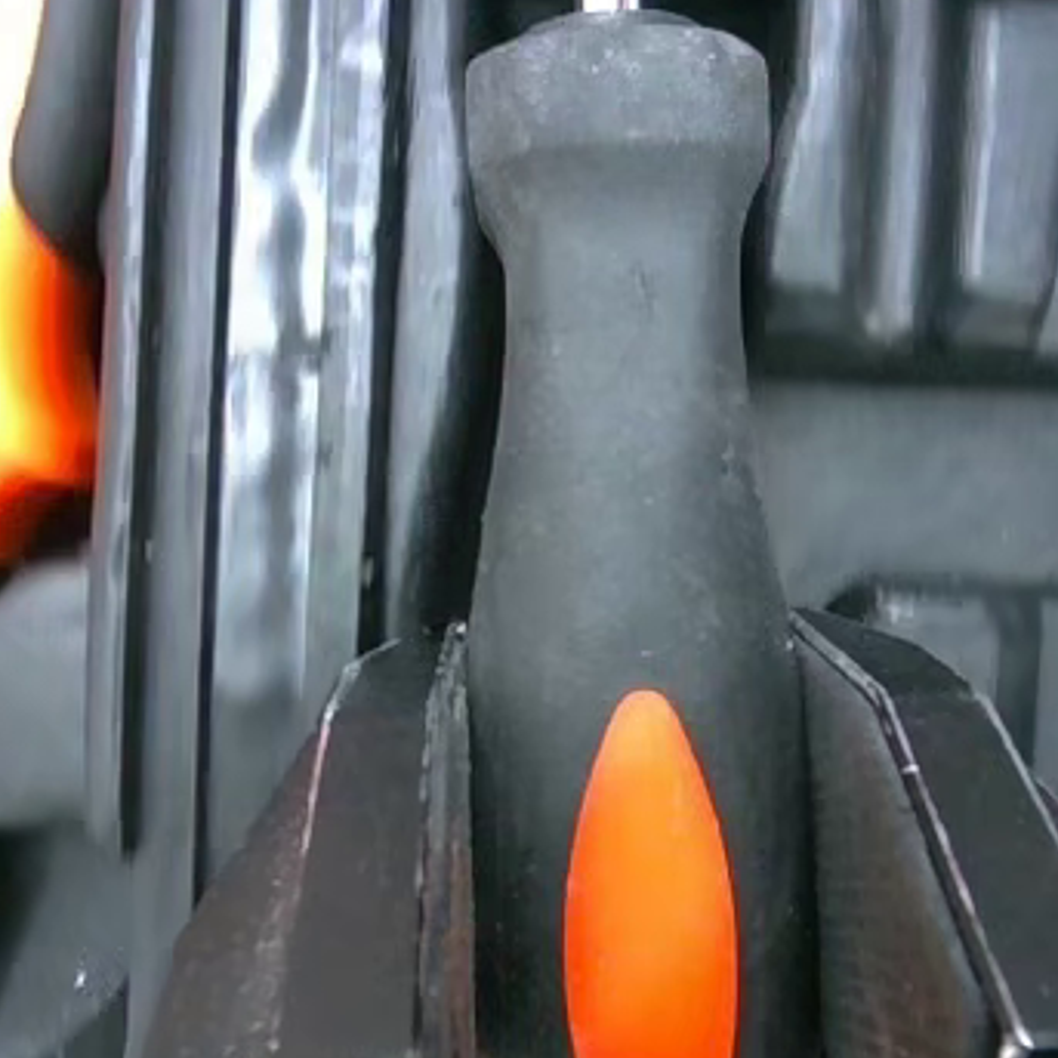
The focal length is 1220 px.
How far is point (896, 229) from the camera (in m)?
0.096
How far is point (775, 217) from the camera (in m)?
0.091
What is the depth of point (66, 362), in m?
0.100
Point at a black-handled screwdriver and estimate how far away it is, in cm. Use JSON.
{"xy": [640, 772], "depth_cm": 7.6}
